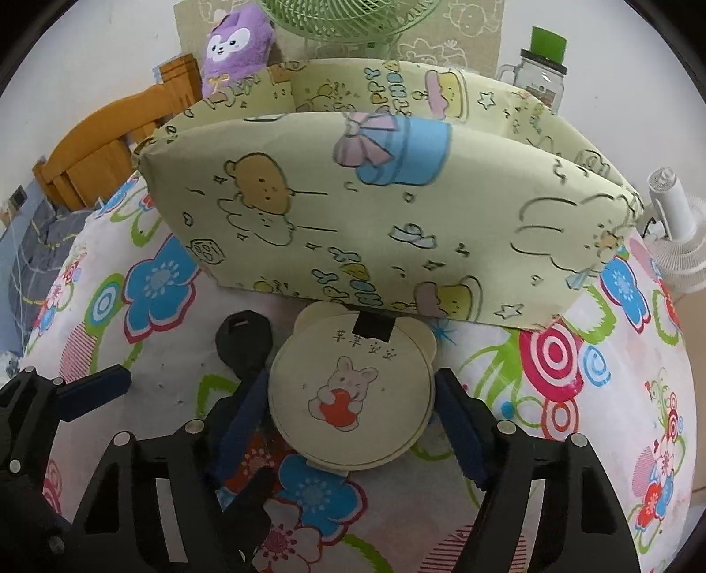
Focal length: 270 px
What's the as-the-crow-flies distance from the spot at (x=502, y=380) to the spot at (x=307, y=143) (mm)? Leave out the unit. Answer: 133
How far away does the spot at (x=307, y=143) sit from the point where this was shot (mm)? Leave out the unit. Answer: 61
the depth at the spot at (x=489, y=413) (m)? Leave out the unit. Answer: 0.08
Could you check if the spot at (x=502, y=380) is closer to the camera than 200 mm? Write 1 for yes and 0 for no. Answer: 1
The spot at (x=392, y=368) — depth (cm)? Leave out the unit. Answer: 12
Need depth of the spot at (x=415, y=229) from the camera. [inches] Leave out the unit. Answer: 3
